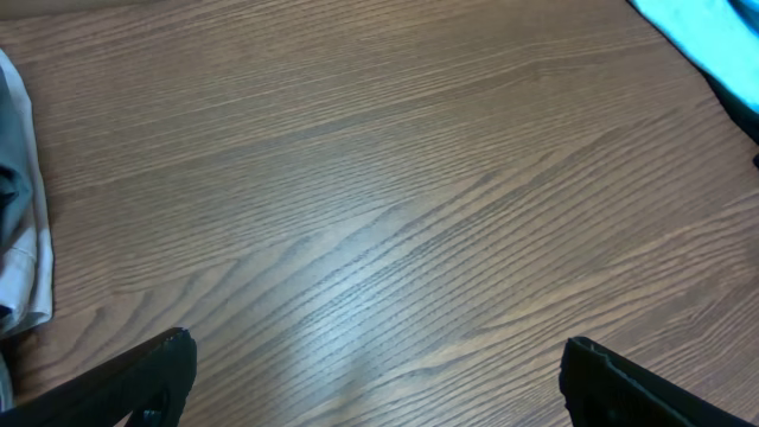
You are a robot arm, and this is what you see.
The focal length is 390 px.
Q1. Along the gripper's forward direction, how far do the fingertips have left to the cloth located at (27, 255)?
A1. 12.8 centimeters

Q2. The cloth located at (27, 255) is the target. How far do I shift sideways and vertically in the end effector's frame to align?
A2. left by 21.7 centimeters, then down by 5.4 centimeters

